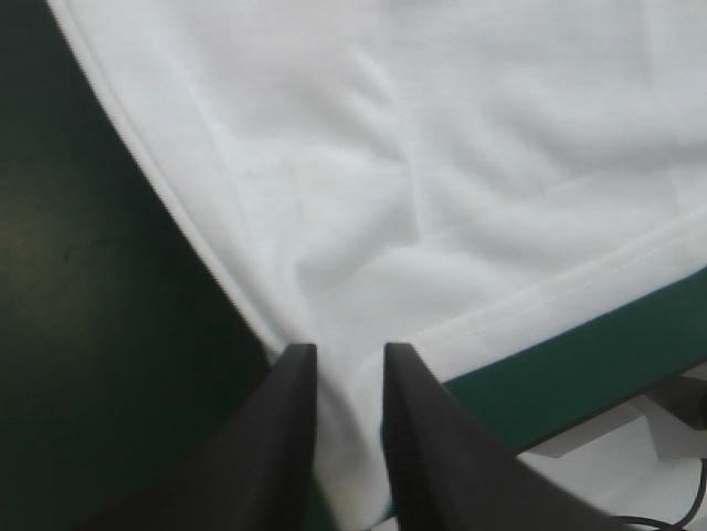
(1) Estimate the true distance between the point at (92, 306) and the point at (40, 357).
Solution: Somewhere around 21 mm.
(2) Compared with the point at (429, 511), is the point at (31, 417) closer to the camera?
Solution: no
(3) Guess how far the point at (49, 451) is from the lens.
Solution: About 162 mm from the camera.
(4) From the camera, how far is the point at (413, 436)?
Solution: Its depth is about 82 mm.
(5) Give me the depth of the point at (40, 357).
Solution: That's 156 mm.
